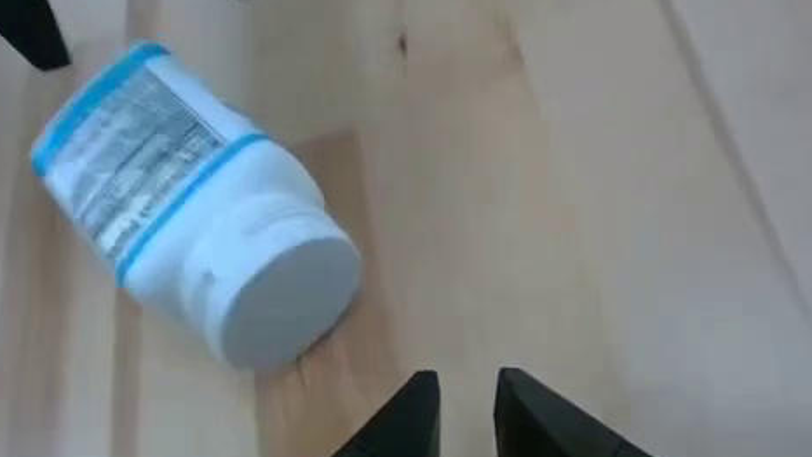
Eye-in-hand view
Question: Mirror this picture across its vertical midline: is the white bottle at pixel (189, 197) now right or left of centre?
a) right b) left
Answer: a

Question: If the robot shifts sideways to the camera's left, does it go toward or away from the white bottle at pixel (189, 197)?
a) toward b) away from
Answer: a

